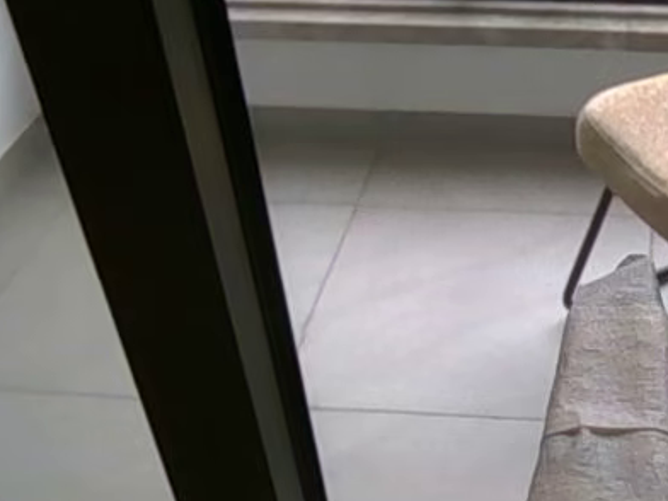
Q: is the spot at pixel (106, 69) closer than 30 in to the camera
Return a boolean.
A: True
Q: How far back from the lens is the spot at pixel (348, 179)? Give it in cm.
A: 206.4 cm.
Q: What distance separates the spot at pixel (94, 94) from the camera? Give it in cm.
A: Maybe 65.2 cm.
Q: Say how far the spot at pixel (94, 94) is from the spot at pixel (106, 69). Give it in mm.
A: About 18 mm, straight-line.
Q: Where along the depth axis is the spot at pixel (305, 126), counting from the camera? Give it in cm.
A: I'd estimate 220.4 cm.
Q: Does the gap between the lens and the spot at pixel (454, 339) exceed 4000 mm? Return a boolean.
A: False
